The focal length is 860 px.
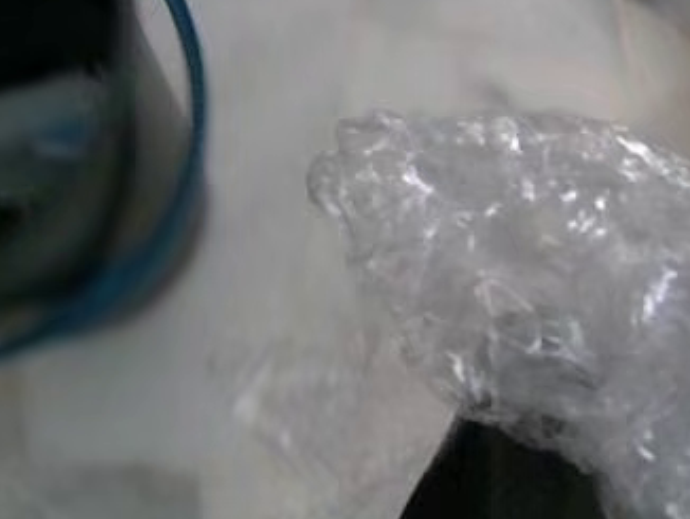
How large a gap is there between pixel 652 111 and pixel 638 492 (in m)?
0.71

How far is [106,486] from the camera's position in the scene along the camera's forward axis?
0.67 meters

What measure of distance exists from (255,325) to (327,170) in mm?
597

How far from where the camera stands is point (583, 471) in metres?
0.06

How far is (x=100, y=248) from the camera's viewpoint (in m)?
0.50

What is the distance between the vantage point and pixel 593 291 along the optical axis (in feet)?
0.23

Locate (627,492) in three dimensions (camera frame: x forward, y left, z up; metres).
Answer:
(0.060, -0.021, -0.017)

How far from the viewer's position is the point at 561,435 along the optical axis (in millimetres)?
64

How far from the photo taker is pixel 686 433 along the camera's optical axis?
6.2cm

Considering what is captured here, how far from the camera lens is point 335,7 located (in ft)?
2.36

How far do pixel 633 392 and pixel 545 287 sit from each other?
0.043 ft

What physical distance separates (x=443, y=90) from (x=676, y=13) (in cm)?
23.0

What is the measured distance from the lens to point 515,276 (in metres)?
0.07

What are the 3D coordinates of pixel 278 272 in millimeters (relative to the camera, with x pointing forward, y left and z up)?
(681, 50, -10)

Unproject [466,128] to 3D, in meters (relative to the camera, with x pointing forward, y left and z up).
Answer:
(0.094, -0.014, 0.014)

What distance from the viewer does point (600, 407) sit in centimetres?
6.4
